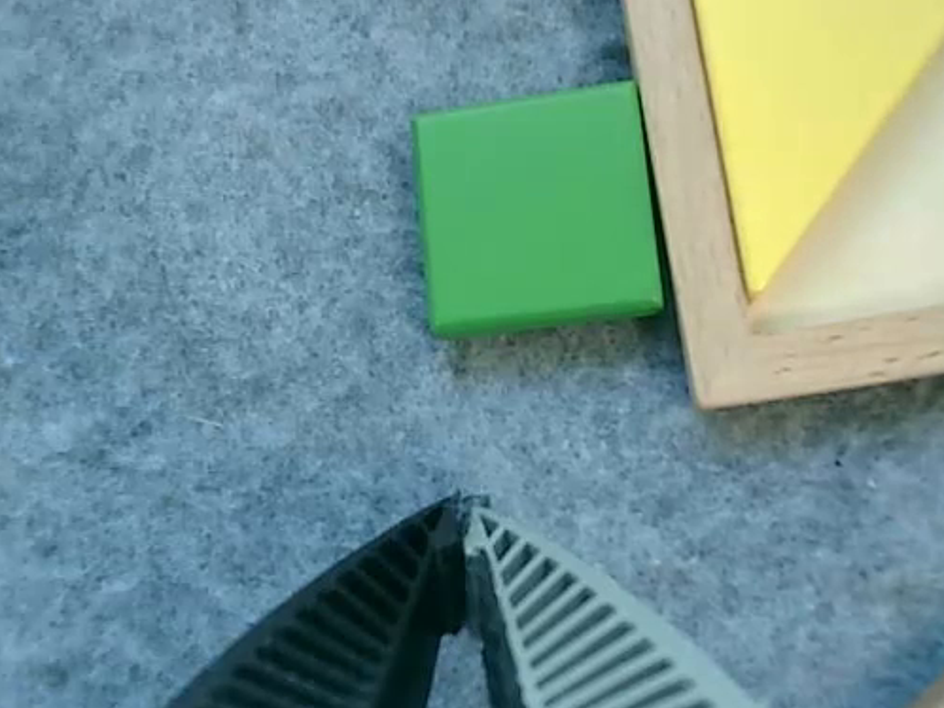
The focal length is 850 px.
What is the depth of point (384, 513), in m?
0.132
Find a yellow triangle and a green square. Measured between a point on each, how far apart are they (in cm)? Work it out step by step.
Yellow triangle: at (821, 29), depth ≈ 12.1 cm
Green square: at (536, 186), depth ≈ 12.4 cm
Offset across the image ≈ 4.6 cm
Depth offset = 12.4 − 12.1 = 0.3 cm
Straight-line distance = √(offset across the image² + depth offset²) = √(4.6² + 0.3²) = 4.6 cm
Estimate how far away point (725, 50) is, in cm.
12.3
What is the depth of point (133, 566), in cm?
13.7
